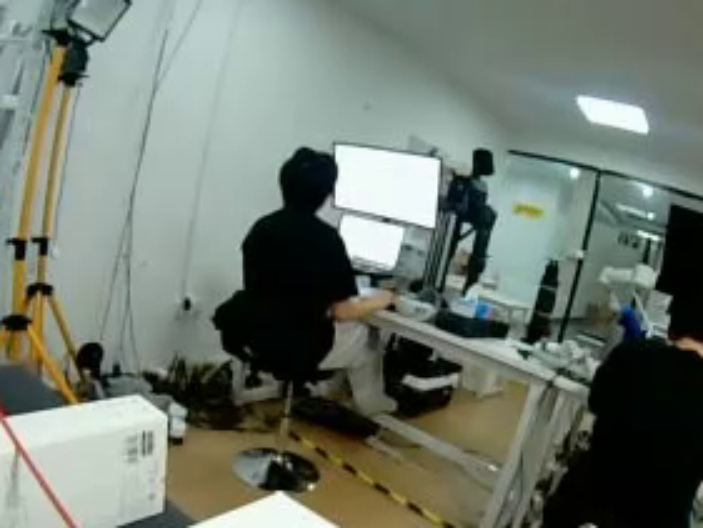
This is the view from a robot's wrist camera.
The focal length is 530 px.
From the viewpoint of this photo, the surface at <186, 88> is 2.79 meters away.
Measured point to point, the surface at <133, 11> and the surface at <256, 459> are 2.34 meters apart.
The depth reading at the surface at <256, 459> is 2.14 meters.
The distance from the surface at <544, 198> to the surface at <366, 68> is 3.06 meters.
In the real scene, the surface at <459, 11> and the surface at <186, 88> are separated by 1.84 meters, point to point.
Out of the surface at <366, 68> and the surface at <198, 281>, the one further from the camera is the surface at <366, 68>.
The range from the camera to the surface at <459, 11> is 3.27 meters.
